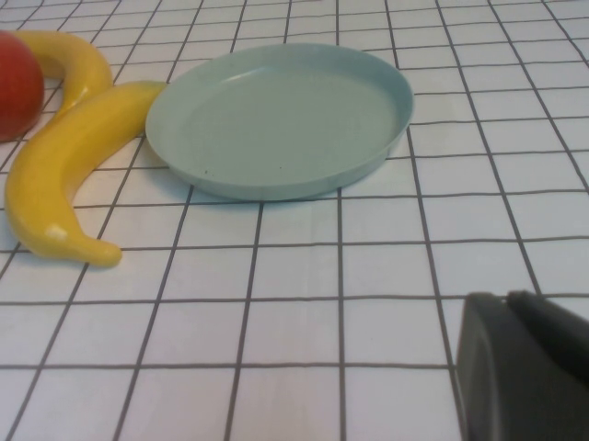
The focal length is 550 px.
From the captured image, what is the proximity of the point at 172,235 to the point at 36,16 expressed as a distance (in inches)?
16.31

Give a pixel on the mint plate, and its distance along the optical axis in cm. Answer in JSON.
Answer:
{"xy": [277, 114], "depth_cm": 41.3}

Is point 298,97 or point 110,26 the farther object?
point 110,26

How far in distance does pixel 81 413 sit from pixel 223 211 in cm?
14.2

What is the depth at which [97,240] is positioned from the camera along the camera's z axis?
1.023ft

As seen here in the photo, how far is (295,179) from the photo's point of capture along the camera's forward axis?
13.97 inches

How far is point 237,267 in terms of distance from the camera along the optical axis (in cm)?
30.6

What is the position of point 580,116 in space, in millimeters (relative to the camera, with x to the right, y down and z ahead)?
(205, -77, 390)

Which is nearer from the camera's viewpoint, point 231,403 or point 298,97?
point 231,403

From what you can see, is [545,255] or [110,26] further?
[110,26]

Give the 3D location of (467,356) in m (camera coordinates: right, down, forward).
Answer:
(0.037, 0.027, 0.114)

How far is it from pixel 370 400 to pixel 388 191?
0.474 ft

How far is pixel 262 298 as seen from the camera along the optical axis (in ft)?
0.948

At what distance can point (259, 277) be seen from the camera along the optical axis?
0.300 metres

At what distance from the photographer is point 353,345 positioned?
0.264 m

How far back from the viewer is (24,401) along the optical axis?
0.830 feet

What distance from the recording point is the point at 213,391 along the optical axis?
0.822 ft

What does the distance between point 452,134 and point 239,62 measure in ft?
0.600
